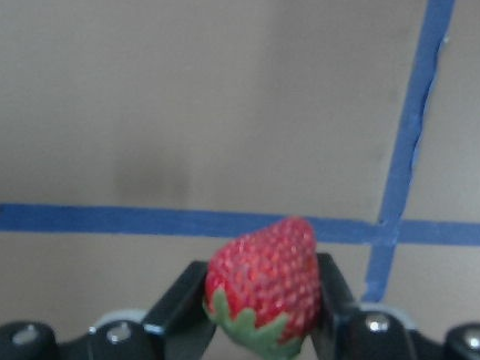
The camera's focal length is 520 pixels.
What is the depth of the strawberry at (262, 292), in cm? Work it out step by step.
Actual size ≈ 3.3 cm
Endpoints: (262, 229), (262, 356)
Apparent size = 356 − 229 = 127 px
Distance from the camera = focal length × actual size / apparent size = 520 × 3.3 / 127 = 13.5 cm
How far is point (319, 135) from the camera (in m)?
0.166
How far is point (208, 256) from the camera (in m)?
0.171
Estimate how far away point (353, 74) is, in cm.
16.2
